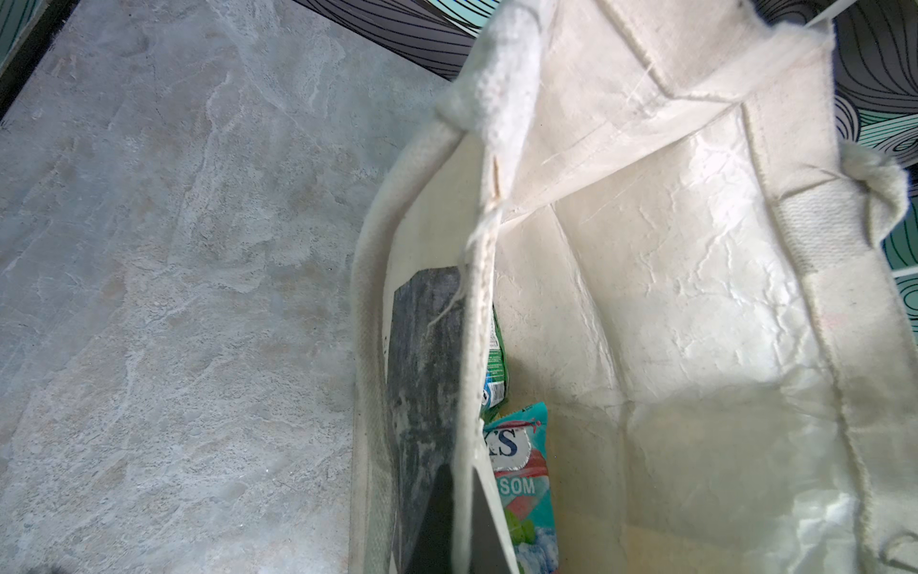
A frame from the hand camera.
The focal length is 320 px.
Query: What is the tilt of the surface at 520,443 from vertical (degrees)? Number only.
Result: 65
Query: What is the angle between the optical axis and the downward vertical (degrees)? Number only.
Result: 32
